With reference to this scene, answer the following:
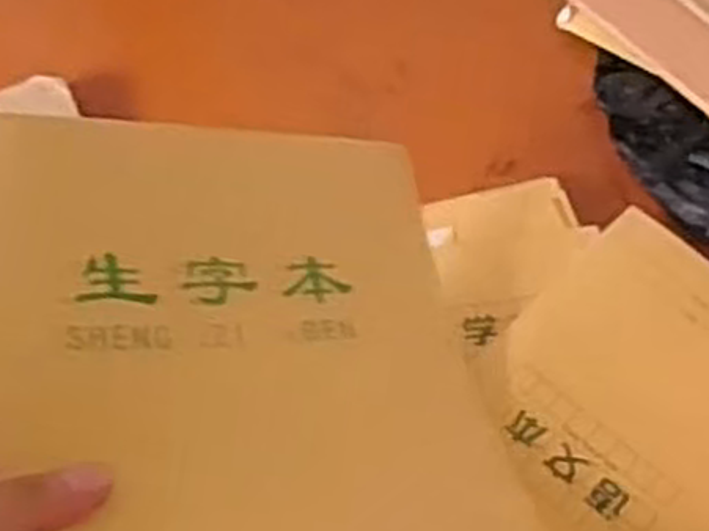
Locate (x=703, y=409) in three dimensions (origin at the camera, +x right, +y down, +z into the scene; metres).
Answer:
(0.145, 0.059, 0.472)

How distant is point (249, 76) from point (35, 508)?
0.993 feet

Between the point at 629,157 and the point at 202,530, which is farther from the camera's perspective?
the point at 629,157

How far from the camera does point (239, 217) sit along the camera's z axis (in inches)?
18.28

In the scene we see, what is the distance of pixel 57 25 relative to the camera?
66.1cm

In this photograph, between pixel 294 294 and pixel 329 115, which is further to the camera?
pixel 329 115

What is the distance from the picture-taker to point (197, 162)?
1.518 feet

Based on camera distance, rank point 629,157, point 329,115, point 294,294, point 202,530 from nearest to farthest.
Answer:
point 202,530
point 294,294
point 629,157
point 329,115

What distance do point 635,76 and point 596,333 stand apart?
149 millimetres

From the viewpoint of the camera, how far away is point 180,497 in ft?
1.309

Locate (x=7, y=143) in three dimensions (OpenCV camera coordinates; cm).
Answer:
(-11.9, -4.1, 43.0)

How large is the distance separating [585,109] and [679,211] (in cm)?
7.4

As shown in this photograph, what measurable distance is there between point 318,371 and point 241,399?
0.034 metres

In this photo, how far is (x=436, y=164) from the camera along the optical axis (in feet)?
1.898

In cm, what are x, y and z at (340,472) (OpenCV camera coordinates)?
(-0.5, 7.6, 42.6)

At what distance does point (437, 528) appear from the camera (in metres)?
0.416

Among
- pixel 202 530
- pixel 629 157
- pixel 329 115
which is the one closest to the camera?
pixel 202 530

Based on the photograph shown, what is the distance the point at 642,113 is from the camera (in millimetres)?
556

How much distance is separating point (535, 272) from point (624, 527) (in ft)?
0.411

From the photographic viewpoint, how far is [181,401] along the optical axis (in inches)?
16.66

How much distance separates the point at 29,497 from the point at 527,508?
17.8 centimetres

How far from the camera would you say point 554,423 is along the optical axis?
461 mm
